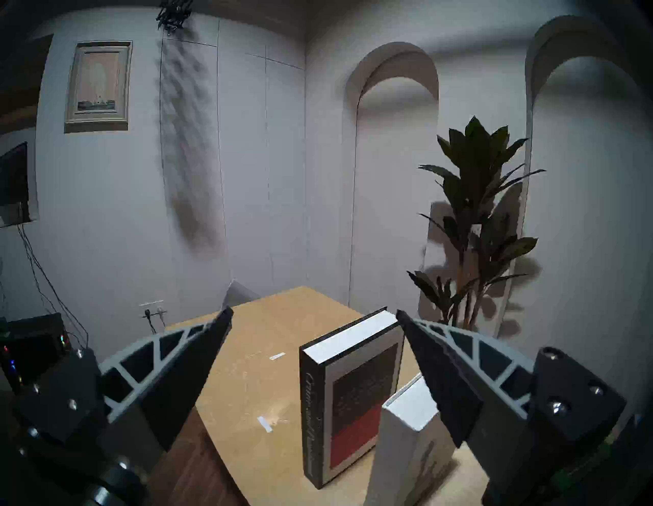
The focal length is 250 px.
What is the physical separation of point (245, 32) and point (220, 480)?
109.23 inches

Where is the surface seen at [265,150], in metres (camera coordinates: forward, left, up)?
(1.986, 0.448, 0.825)

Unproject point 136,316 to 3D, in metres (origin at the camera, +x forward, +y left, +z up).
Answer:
(1.605, 1.300, -0.459)

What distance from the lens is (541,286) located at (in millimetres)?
1238

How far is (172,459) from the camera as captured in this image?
951mm

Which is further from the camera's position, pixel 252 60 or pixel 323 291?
pixel 323 291

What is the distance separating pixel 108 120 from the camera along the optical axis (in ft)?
4.078

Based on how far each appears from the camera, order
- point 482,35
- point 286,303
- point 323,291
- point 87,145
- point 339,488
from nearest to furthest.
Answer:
point 339,488 → point 286,303 → point 482,35 → point 87,145 → point 323,291

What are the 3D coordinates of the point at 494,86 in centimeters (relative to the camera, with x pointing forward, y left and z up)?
(109.3, -91.2, 85.8)

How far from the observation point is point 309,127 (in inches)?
84.80

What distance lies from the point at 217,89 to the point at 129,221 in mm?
1102

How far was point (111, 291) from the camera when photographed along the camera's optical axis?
1472mm

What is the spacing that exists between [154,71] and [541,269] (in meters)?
2.648

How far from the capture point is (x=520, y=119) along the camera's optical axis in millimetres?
1041

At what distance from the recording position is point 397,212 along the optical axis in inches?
74.36

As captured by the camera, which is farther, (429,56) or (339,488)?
(429,56)

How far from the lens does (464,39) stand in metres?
1.130

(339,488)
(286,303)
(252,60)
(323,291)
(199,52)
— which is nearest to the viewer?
(339,488)

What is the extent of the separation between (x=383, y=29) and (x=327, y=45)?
54.6 cm

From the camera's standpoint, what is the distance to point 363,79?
1836 mm

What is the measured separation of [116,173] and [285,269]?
5.014ft

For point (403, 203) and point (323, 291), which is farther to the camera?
point (323, 291)

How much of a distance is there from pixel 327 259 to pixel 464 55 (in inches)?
71.33
